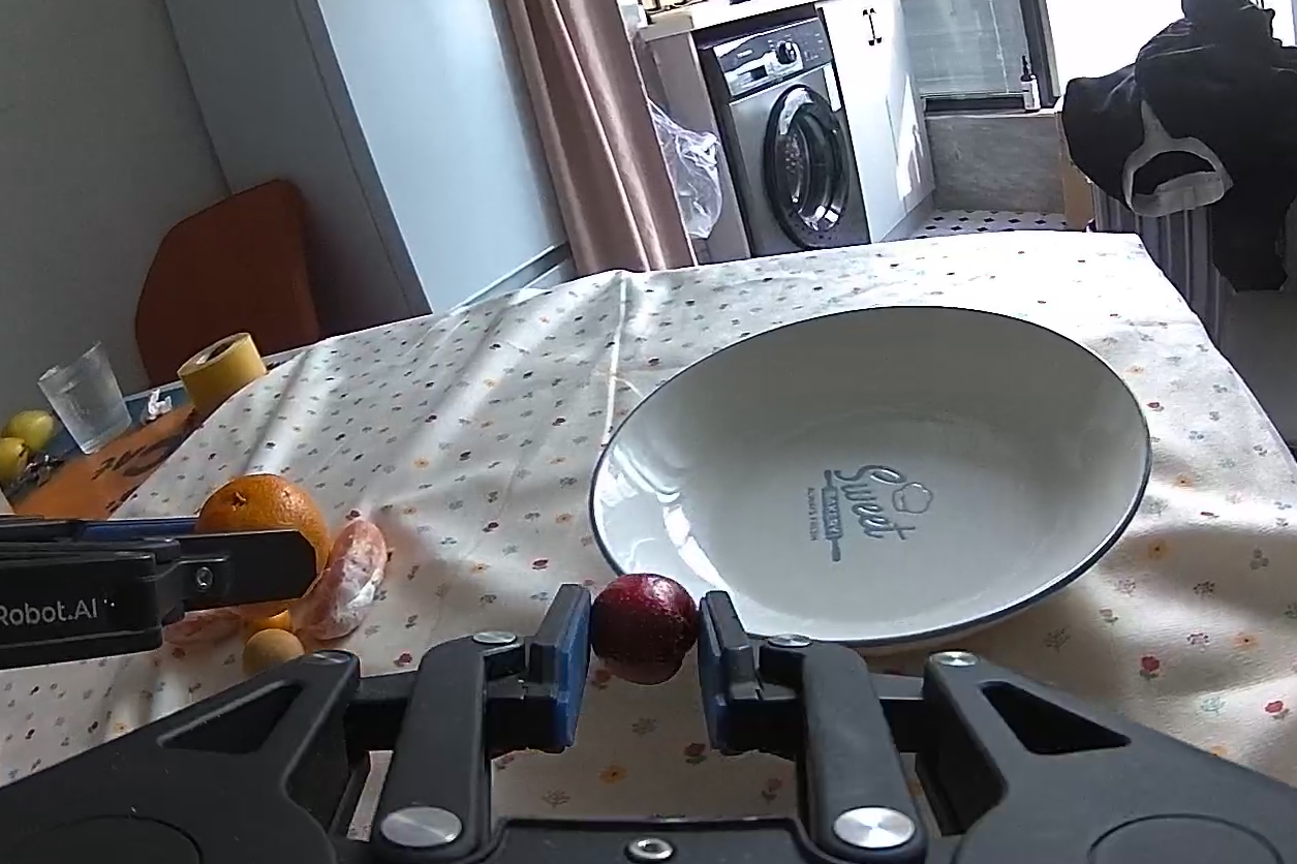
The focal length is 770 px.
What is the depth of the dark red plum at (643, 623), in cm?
13.3
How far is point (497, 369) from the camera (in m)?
0.501
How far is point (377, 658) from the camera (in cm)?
28.9
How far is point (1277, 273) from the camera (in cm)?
84.9
